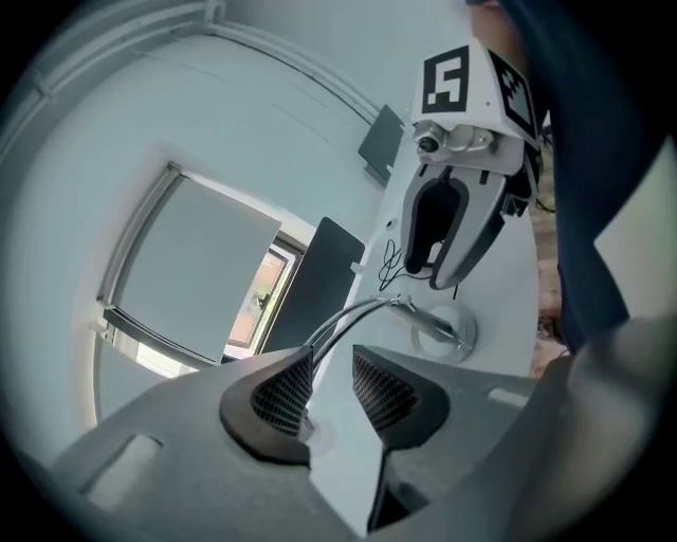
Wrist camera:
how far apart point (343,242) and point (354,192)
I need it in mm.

370 millimetres

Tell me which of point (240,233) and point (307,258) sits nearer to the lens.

point (307,258)

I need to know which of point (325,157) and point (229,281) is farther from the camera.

point (325,157)

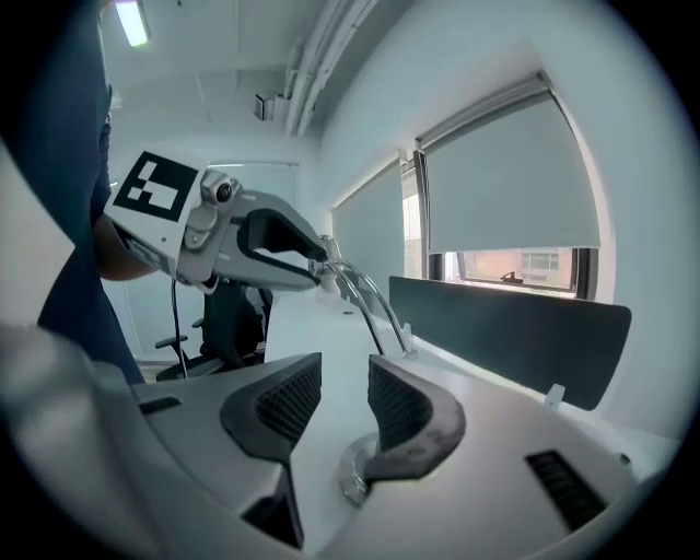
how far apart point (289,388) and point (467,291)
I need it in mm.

522 millimetres

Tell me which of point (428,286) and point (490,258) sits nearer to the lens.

point (428,286)

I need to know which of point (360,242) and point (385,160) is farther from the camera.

point (360,242)

